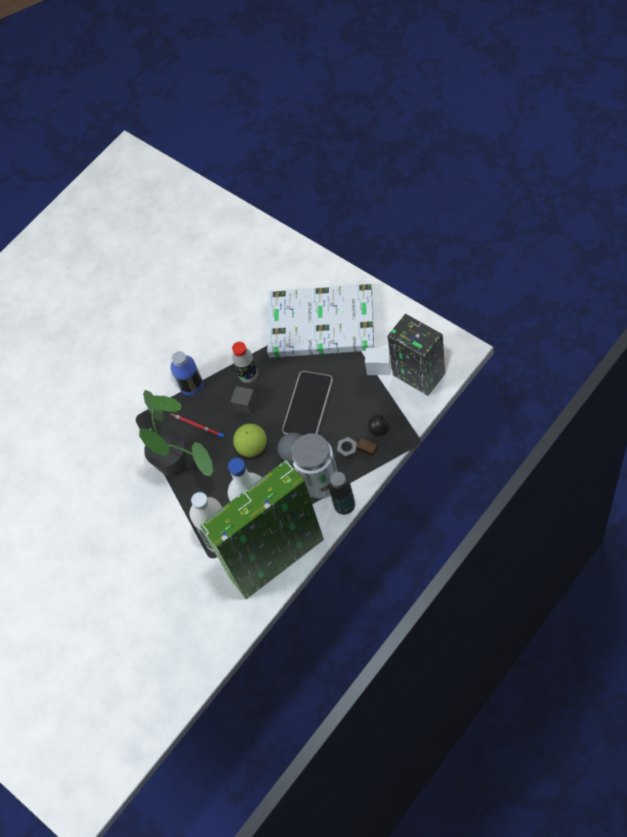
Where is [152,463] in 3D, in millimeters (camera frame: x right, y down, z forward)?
(-333, 92, 2406)

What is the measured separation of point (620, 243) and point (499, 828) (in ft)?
5.490

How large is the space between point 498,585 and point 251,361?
2.378 feet

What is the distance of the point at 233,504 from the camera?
6.890 ft

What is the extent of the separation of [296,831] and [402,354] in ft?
3.179

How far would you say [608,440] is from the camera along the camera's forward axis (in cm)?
227.7

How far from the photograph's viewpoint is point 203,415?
253.1 centimetres

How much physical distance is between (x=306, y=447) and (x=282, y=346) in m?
0.343

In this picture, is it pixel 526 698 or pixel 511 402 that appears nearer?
pixel 526 698

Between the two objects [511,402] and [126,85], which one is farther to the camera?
[126,85]

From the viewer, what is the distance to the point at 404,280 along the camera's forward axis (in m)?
3.415

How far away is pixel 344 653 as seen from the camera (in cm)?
292.8

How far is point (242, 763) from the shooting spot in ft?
9.305

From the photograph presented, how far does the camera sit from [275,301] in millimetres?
2615

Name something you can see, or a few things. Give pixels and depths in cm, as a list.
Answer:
- nut (344, 444): 244.2 cm
- ball (378, 424): 242.0 cm

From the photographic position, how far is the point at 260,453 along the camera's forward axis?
8.029ft

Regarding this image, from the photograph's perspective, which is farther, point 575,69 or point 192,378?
point 575,69

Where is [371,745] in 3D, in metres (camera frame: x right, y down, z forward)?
(0.101, 0.562, 2.005)
